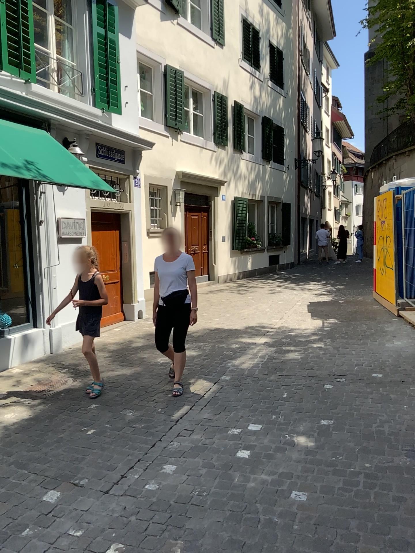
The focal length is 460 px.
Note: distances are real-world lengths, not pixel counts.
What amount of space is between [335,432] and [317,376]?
1.33m

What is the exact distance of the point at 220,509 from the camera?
2604 mm

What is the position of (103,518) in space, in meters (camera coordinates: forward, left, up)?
(2.58, 0.59, -1.36)

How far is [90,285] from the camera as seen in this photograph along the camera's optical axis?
174 inches

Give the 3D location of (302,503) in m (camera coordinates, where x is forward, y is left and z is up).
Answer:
(2.62, -0.53, -1.30)

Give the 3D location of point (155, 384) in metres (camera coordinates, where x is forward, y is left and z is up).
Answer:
(4.72, 0.54, -1.12)

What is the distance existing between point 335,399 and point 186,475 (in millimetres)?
1707

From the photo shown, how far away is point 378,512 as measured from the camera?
2.50 m

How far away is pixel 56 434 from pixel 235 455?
1432 mm

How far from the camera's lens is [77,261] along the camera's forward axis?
4.50m

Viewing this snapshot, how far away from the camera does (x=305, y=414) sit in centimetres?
383

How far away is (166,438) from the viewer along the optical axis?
352 centimetres

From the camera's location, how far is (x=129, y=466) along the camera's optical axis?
3.12 m

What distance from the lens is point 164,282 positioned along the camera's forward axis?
14.9ft

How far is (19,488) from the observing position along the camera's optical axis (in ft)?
9.44
